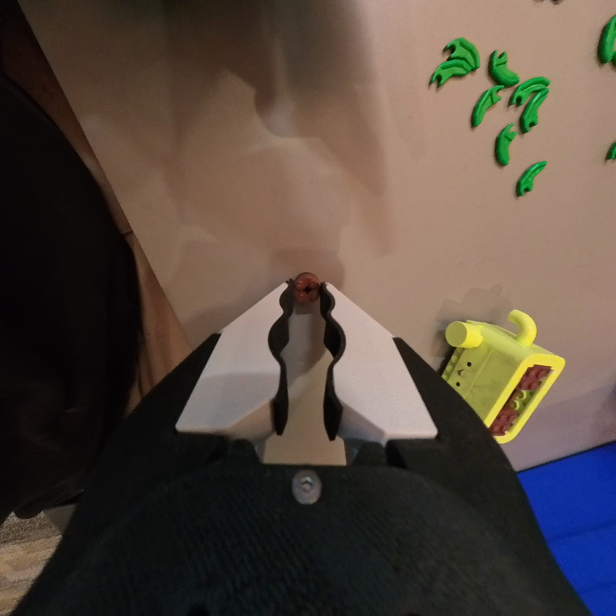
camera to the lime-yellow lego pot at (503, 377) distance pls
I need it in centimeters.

14.4

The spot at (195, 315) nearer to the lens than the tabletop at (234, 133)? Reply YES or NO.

NO.

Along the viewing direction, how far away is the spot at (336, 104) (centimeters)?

13.2

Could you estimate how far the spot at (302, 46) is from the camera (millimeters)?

124

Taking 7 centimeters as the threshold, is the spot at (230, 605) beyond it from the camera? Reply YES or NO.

NO.

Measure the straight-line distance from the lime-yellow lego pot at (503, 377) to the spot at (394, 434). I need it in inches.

4.7

